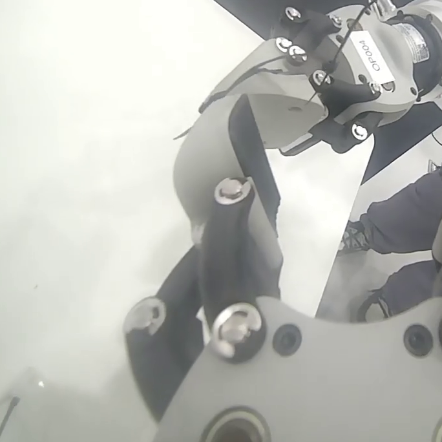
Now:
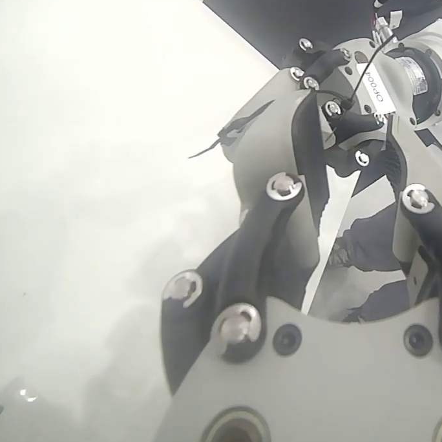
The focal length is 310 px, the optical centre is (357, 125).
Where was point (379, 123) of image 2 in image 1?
[375, 93]
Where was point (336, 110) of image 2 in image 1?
[326, 80]
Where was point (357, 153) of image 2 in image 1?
[353, 126]
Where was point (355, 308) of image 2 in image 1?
[375, 290]
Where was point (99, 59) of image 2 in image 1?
[98, 52]
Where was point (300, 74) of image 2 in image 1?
[287, 44]
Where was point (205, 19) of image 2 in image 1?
[204, 6]
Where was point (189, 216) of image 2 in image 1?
hidden
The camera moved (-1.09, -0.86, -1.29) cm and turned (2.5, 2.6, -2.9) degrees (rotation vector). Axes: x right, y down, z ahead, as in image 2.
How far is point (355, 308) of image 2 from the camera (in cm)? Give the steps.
Same point in image 1: (375, 290)
Lens distortion: small
Corrected for the turn = (375, 290) rotated by (-2.5, -2.6, 2.9) degrees = (352, 308)
Parallax in x = 352 - 355 = -3 px, too small to triangulate
Estimated depth ≈ 111.3 cm
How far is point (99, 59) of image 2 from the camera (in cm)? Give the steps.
Same point in image 1: (98, 52)
Lens distortion: too large to triangulate
Estimated depth ≈ 35.8 cm
